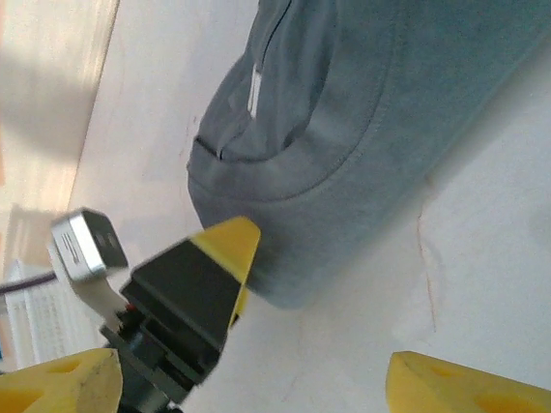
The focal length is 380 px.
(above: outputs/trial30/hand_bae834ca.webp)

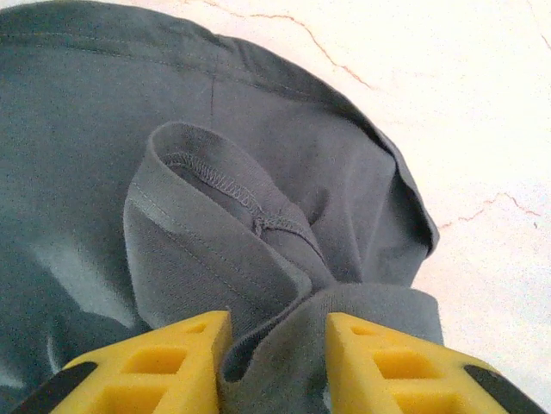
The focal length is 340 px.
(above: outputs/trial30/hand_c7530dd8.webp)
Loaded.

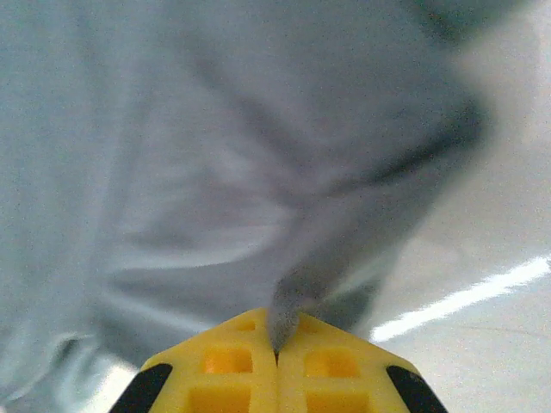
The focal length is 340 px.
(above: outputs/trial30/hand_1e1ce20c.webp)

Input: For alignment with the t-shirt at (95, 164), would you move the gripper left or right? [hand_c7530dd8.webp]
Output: left
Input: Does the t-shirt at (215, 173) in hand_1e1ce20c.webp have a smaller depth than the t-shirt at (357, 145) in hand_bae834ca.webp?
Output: yes
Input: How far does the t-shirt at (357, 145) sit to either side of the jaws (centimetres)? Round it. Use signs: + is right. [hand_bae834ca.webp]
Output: +5
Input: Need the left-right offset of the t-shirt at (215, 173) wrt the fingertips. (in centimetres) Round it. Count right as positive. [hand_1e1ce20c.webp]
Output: -3
